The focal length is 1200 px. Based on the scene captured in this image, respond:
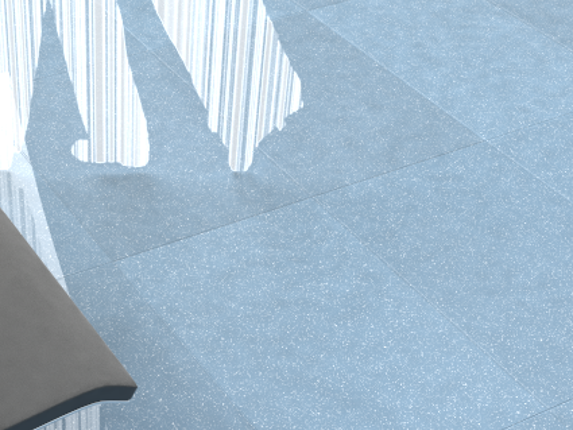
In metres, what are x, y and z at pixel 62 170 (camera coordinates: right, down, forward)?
(-0.50, -0.10, 2.67)

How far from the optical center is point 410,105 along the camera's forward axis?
9.90ft

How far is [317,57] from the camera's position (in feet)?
10.4

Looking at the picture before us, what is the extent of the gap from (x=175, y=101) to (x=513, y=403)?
46.7 inches

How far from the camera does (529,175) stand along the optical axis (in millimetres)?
2808

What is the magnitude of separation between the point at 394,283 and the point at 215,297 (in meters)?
0.37

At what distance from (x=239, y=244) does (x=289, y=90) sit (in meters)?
0.36

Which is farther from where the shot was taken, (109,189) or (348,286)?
(109,189)

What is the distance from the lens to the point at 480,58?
324 centimetres

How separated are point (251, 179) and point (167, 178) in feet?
0.61

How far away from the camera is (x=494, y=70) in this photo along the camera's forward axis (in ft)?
10.5

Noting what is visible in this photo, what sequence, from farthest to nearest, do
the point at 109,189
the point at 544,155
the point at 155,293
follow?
the point at 544,155 → the point at 109,189 → the point at 155,293

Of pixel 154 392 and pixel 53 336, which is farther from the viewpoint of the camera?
pixel 154 392

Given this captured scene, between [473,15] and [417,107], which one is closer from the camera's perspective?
[417,107]

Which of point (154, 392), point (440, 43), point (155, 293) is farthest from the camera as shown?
point (440, 43)

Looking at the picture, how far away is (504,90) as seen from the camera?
3.11 m

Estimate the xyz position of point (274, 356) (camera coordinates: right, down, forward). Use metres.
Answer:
(-0.02, 0.26, 2.24)

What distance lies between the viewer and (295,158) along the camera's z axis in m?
2.79

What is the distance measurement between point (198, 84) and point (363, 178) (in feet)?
1.44

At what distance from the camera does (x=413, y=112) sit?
9.83 feet

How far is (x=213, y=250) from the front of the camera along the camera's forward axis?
2.48m

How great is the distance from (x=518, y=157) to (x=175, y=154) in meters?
0.79

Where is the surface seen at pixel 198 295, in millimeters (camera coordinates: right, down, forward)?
(-173, 159, 2361)
